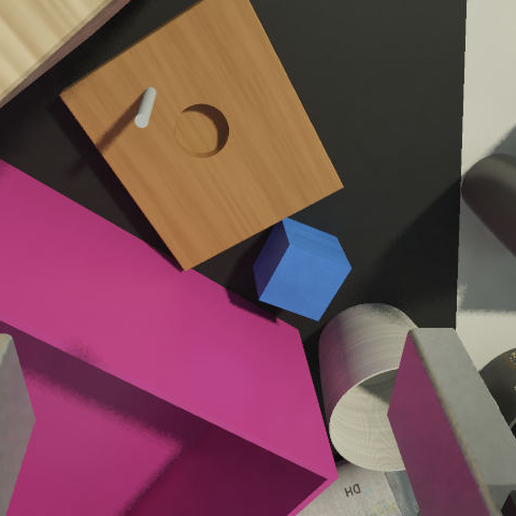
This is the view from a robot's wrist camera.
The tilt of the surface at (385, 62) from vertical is 90 degrees.
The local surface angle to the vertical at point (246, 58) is 90 degrees.
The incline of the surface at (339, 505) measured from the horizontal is 66 degrees.
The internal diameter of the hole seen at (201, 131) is 1.2 inches.
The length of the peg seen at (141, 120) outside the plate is 2.1 inches.
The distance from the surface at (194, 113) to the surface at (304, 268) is 4.1 inches.
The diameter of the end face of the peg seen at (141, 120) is 0.2 inches.
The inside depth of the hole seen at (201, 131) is 0.4 inches.
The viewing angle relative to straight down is 29 degrees.
